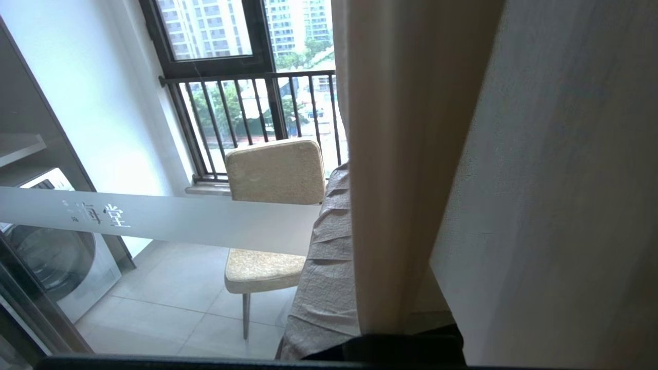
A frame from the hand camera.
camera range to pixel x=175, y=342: 1.7 m
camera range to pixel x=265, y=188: 1.8 m
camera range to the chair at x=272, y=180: 1.8 m
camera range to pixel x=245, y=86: 2.1 m
